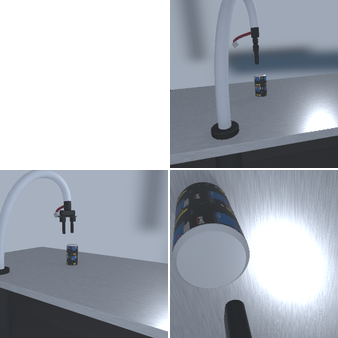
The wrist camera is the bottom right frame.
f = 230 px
<question>Find the real distance, not the image one, between pixel (334, 220) and pixel (241, 284). (Unit: cm)</question>
<answer>16.1 centimetres</answer>
<question>How far is the can at (207, 238) from me, looking through this camera? (Unit: cm)</question>
<answer>17.6 centimetres</answer>
<question>Who is nearer to the camera, pixel (334, 220) or pixel (279, 301)?</question>
<answer>Pixel (334, 220)</answer>
<question>What's the distance from my viewpoint to pixel (179, 290)? (Unit: cm)</question>
<answer>35.0 centimetres</answer>
<question>From this vantage point, how far off is pixel (173, 323)? (Unit: cm)</question>
<answer>38.8 centimetres</answer>
<question>What is the true 3D distance from the can at (207, 238) to pixel (179, 290)? (Unit: cm)</question>
<answer>20.4 centimetres</answer>
<question>Could you figure out which of pixel (252, 273) and pixel (179, 178) is farther away?</question>
<answer>Pixel (252, 273)</answer>
